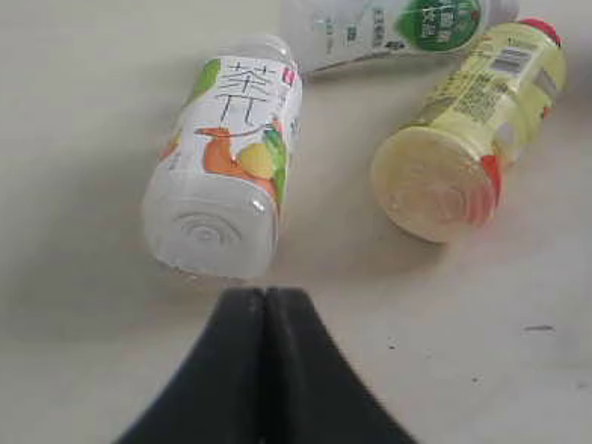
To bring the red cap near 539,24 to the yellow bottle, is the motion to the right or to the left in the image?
left

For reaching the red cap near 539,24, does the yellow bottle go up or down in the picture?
up

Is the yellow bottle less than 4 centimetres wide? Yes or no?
no

